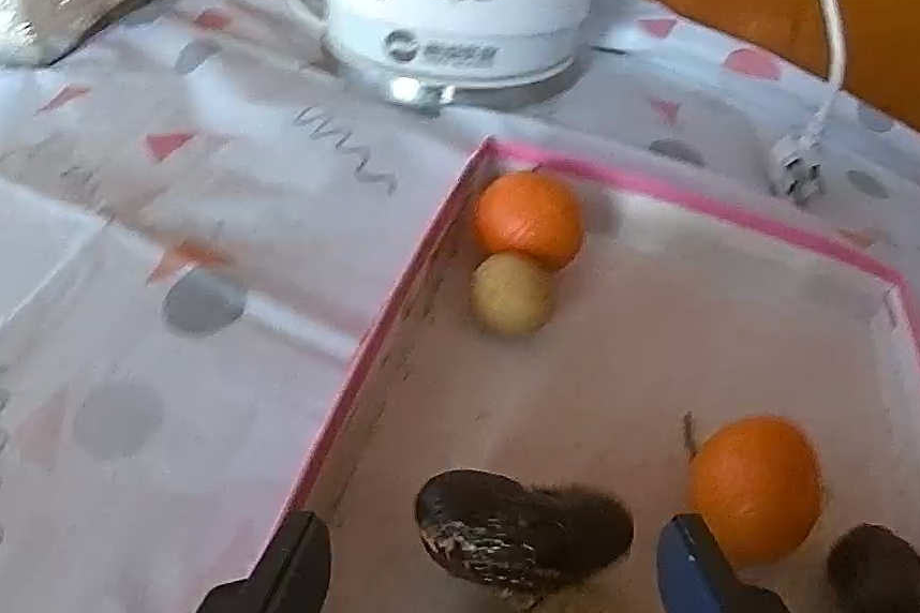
Input: What's the small tan fruit at (x=510, y=290)'s width? (in inches) Round it.
Output: 1
Input: How far back from the lens is the small tan fruit at (x=510, y=290)? (in inches) Round it.
Output: 8
